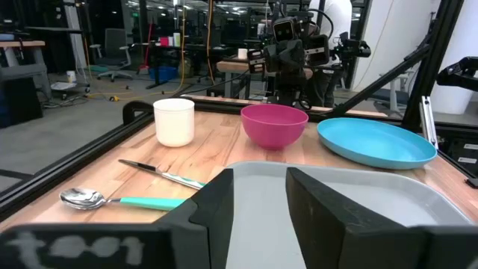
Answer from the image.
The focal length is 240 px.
Input: If the knife at (188, 182) is struck on the side facing away from the spoon at (85, 199), which way does it get knocked from the camera's view, right or left?
Output: left
Input: If I put my fingers on the right side of the cup at (176, 130), from the camera's view, are they between the cup at (176, 130) and the spoon at (85, 199)?
Output: no
